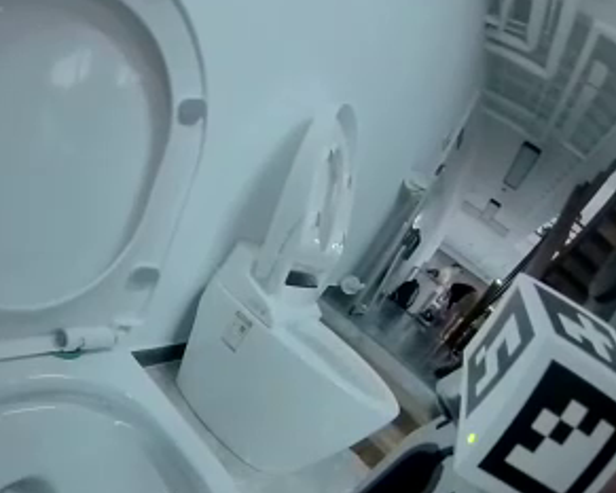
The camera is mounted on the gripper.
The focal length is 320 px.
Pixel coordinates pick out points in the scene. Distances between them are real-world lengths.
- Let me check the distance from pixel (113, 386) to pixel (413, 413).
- 1.639 m
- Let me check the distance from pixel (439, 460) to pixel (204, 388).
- 0.857 m
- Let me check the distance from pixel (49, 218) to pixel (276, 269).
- 0.628 m
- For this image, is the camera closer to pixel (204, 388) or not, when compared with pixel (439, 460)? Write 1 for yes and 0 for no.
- 0
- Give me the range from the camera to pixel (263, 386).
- 0.812 m
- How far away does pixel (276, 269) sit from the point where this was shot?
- 0.843 m
